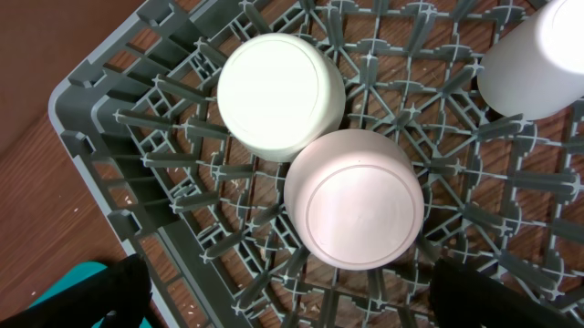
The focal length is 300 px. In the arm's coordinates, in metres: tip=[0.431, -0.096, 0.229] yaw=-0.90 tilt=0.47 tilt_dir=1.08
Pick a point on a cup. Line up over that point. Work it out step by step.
Cup: at (353, 199)
Where the gripper would land: (324, 209)
Gap right in the picture: about 0.021 m
Gap up in the picture: about 0.009 m
Picture right, in the arm's axes = (cos(yaw), sin(yaw)) = (cos(-0.90), sin(-0.90)) = (0.622, -0.783)
Picture up, in the arm's axes = (-sin(yaw), cos(yaw)) = (0.783, 0.622)
Move = gap right * picture right + gap up * picture up = 0.021 * (0.622, -0.783) + 0.009 * (0.783, 0.622) = (0.020, -0.011) m
Target = tip + move = (0.431, -0.096) + (0.020, -0.011) = (0.451, -0.107) m
Distance to move = sqrt(0.020^2 + (-0.011)^2) = 0.023 m
Lined up before the move (within 0.02 m)? 0.023 >= 0.02, so no
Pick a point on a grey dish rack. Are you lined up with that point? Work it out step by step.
Grey dish rack: at (137, 119)
Where the gripper would land: (324, 209)
Gap right in the picture: about -0.190 m
Gap up in the picture: about 0.077 m
Picture right, in the arm's axes = (cos(yaw), sin(yaw)) = (cos(-0.90), sin(-0.90)) = (0.622, -0.783)
Picture up, in the arm's axes = (-sin(yaw), cos(yaw)) = (0.783, 0.622)
Move = gap right * picture right + gap up * picture up = -0.190 * (0.622, -0.783) + 0.077 * (0.783, 0.622) = (-0.058, 0.197) m
Target = tip + move = (0.431, -0.096) + (-0.058, 0.197) = (0.373, 0.101) m
Distance to move = sqrt((-0.058)^2 + 0.197^2) = 0.205 m
Lined up (within 0.02 m)? 0.205 >= 0.02, so no
